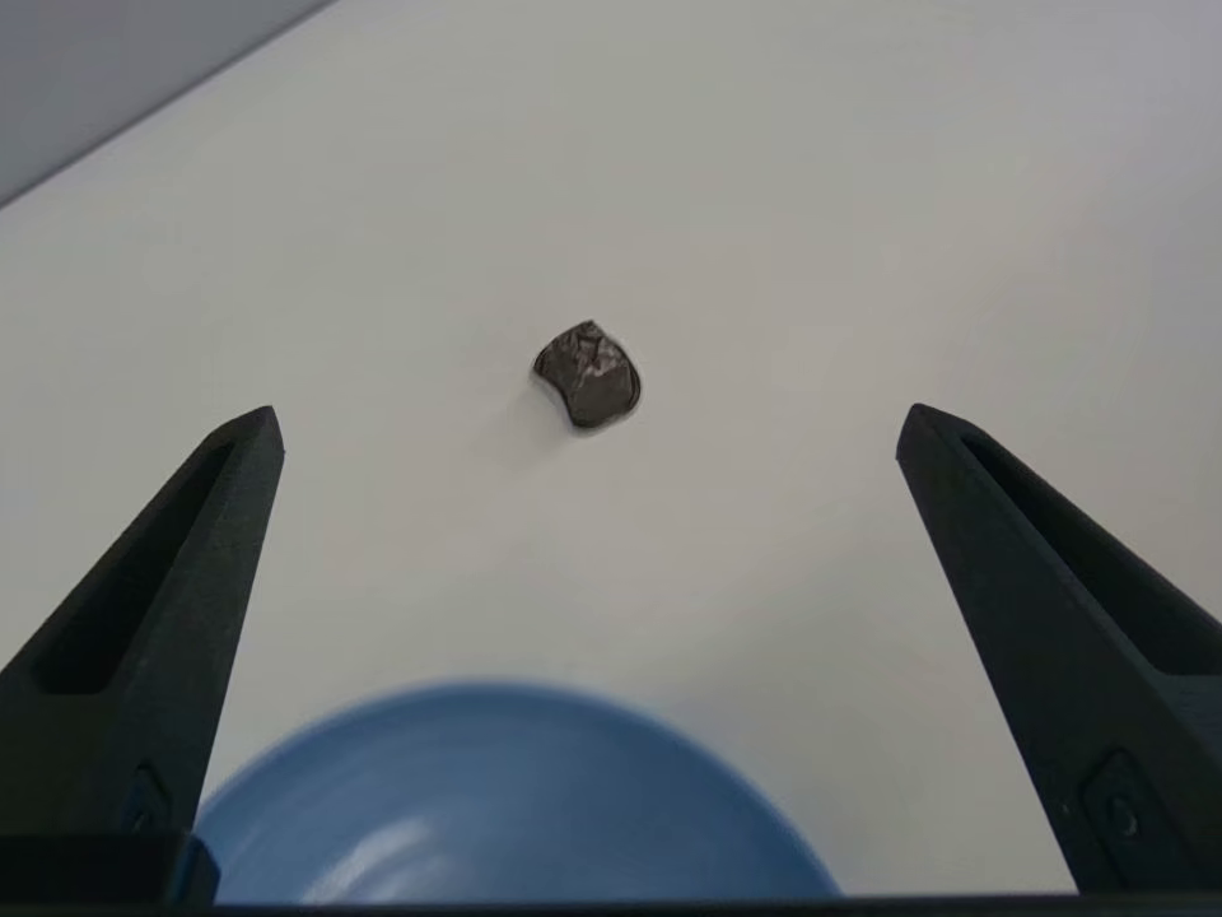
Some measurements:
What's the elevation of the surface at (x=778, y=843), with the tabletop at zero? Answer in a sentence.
Relative to the tabletop, the height of the surface at (x=778, y=843) is 0.024 metres.
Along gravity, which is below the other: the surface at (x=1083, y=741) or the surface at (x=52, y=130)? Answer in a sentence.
The one that's lower is the surface at (x=52, y=130).
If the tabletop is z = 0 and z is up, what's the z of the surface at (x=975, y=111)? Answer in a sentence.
Measured up from the tabletop, the surface at (x=975, y=111) is at 0.000 metres.
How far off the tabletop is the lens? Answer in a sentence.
The camera is 0.253 metres above the tabletop.
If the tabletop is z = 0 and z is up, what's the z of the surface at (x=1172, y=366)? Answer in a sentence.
Relative to the tabletop, the height of the surface at (x=1172, y=366) is 0.000 metres.
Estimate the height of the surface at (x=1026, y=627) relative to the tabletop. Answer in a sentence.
Measured up from the tabletop, the surface at (x=1026, y=627) is at 0.161 metres.
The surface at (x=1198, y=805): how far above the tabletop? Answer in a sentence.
Relative to the tabletop, the height of the surface at (x=1198, y=805) is 0.180 metres.
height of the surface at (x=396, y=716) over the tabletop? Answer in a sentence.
Measured up from the tabletop, the surface at (x=396, y=716) is at 0.025 metres.
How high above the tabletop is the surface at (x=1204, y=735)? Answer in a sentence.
Measured up from the tabletop, the surface at (x=1204, y=735) is at 0.181 metres.
